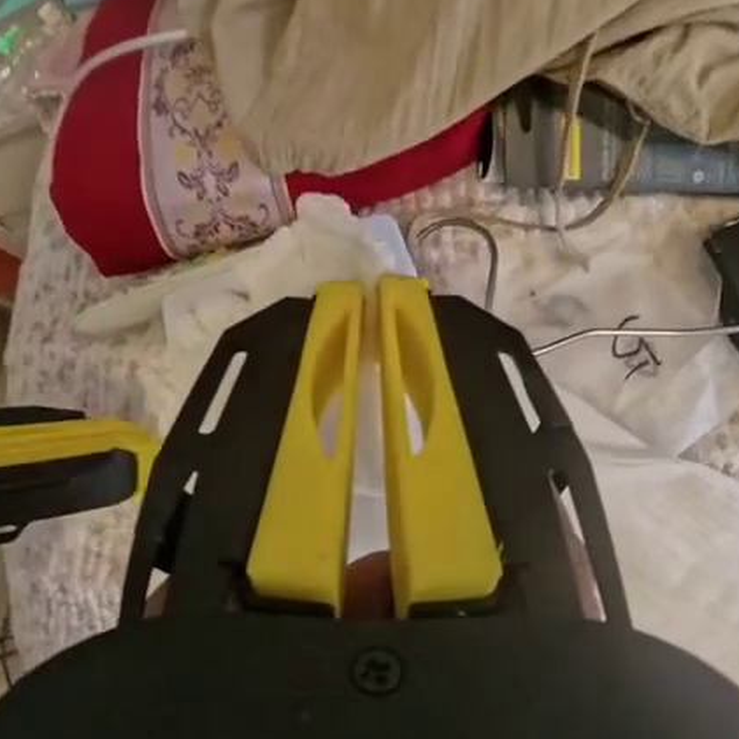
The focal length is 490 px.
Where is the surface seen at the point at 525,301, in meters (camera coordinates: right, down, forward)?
(0.103, -0.043, 0.312)

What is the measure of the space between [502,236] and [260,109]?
18.1 centimetres

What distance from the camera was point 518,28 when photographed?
0.191 meters

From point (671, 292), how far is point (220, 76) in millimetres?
321

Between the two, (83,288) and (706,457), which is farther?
(83,288)

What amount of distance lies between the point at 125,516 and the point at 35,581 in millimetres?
120

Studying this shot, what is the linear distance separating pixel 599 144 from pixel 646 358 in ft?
0.462

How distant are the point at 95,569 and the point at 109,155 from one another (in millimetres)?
307

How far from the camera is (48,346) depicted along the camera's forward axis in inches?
15.13

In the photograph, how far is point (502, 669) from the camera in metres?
0.050

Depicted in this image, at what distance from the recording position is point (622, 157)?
269 mm

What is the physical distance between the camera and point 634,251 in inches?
11.93

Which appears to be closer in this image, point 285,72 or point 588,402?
point 285,72

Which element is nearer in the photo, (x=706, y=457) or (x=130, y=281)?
(x=706, y=457)

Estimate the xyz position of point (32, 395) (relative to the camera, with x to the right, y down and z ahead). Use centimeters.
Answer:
(-29.9, 3.3, 38.1)

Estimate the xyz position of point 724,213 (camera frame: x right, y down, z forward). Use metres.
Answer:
(0.264, -0.106, 0.294)

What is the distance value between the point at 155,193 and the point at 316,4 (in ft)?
0.553

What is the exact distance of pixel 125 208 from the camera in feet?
1.024

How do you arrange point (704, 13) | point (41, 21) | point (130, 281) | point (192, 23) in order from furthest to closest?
point (41, 21)
point (130, 281)
point (192, 23)
point (704, 13)

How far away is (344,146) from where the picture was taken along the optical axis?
242mm

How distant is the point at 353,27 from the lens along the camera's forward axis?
8.50 inches

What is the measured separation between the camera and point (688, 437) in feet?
0.884

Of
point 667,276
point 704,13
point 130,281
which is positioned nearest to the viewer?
point 704,13
